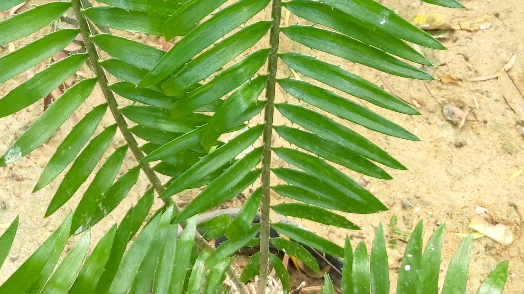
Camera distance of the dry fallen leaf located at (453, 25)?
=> 1.408 meters.
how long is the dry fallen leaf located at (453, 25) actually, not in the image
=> 0.116 meters.
